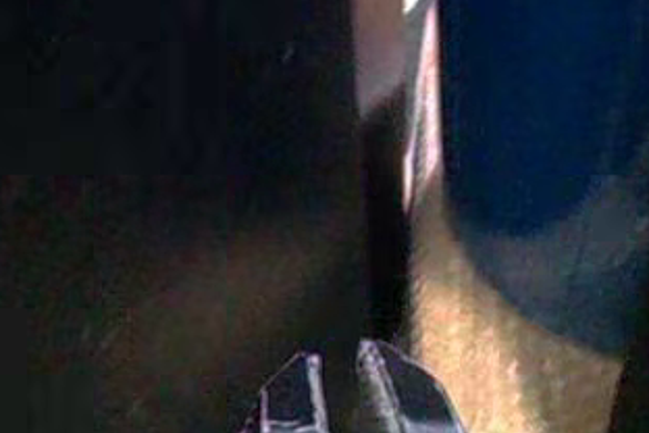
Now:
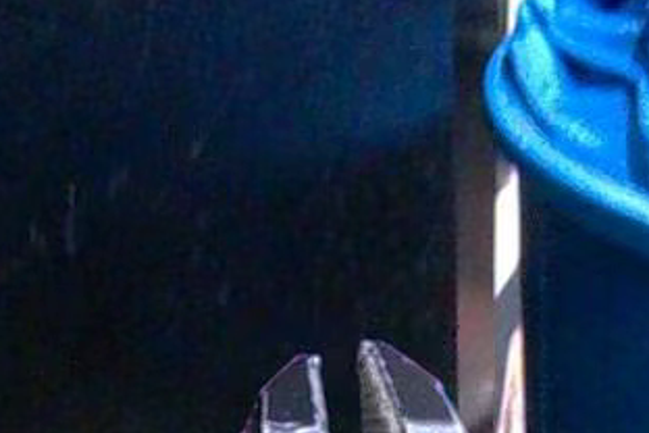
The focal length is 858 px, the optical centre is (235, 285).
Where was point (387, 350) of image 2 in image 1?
on the gripper
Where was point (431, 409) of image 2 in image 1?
on the gripper
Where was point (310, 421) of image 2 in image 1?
on the gripper
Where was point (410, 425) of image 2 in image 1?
on the gripper
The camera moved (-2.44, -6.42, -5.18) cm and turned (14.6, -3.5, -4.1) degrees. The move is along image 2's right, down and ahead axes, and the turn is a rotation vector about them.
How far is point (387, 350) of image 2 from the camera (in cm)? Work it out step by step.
Match in image 1: it moves with the camera, so can't triangulate
Depth by eye ≈ 10.4 cm
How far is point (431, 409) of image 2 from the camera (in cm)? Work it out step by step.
Match in image 1: it moves with the camera, so can't triangulate
Depth by eye ≈ 9.0 cm
